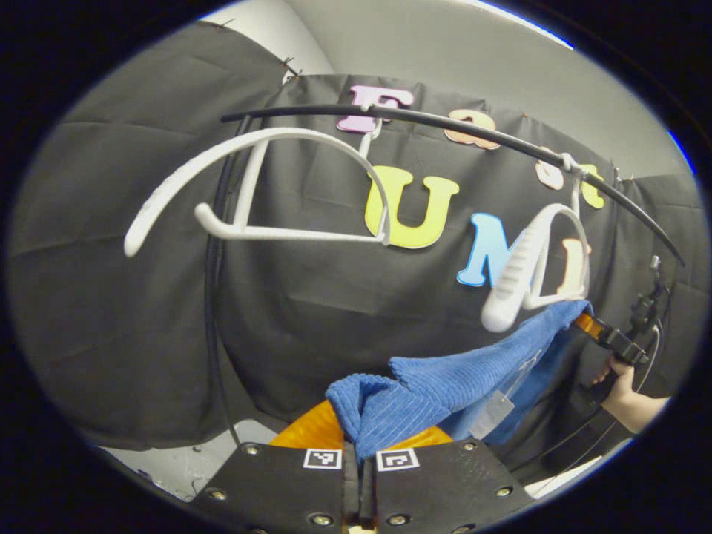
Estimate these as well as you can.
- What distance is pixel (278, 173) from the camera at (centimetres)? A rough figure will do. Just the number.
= 79
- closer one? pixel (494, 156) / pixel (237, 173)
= pixel (494, 156)
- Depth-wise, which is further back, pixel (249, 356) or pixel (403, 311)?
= pixel (249, 356)
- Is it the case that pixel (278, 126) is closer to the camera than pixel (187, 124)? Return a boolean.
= false
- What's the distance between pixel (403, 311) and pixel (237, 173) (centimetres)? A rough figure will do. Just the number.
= 86
